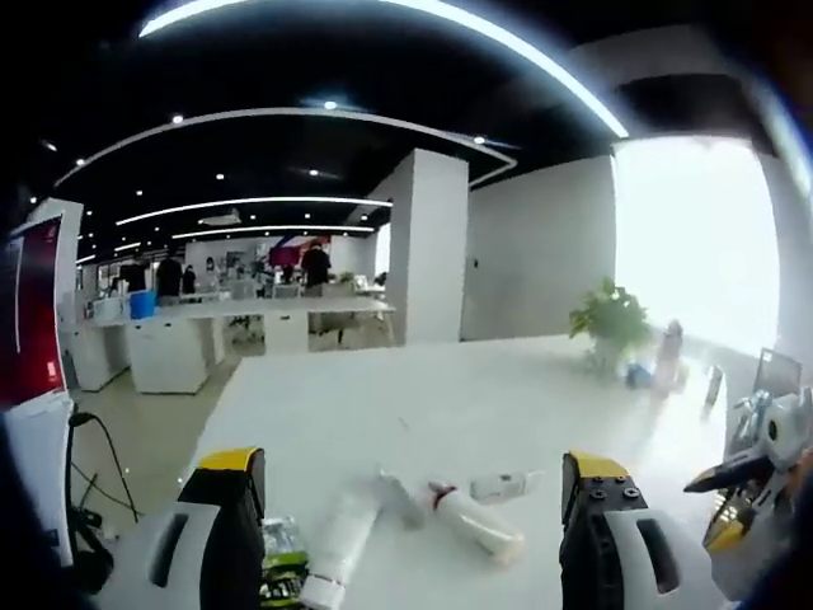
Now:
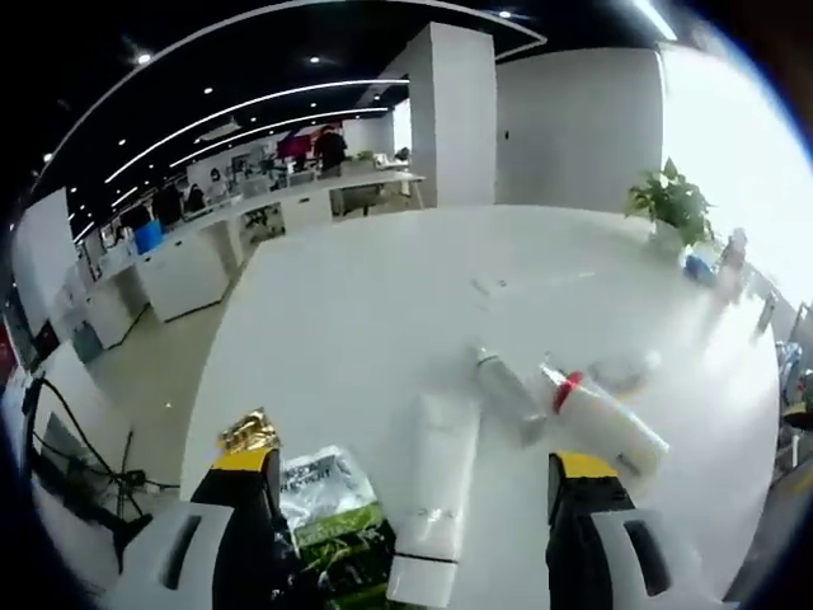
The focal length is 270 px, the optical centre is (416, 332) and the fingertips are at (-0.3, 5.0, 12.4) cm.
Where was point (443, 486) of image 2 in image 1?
[344, 544]
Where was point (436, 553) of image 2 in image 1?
[333, 577]
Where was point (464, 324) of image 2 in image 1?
[383, 449]
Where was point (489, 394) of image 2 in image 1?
[386, 498]
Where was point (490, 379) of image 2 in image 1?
[388, 489]
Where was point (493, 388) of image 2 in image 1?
[389, 494]
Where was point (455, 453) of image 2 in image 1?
[356, 528]
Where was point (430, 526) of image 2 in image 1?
[332, 563]
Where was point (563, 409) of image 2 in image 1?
[434, 509]
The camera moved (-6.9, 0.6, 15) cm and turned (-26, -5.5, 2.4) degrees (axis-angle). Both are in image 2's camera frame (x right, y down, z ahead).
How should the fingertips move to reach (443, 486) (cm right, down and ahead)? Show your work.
Same point in image 1: (344, 544)
Lens distortion: too large to triangulate
Depth by eye ≈ 18.9 cm
Right of the camera ≈ 2.1 cm
Down from the camera ≈ 12.3 cm
From the fingertips = (right, down, depth) − fingertips = (2.1, 12.3, 18.9) − (-0.3, 5.0, 12.4) = (2.4, 7.3, 6.5) cm
If I closed now, would that point be between the fingertips? no
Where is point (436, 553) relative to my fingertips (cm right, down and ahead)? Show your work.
Same point in image 1: (333, 577)
Lens distortion: too large to triangulate
Depth by eye ≈ 13.1 cm
Right of the camera ≈ 1.3 cm
Down from the camera ≈ 14.3 cm
From the fingertips = (right, down, depth) − fingertips = (1.3, 14.3, 13.1) − (-0.3, 5.0, 12.4) = (1.6, 9.3, 0.7) cm
If I closed now, would that point be between the fingertips? no
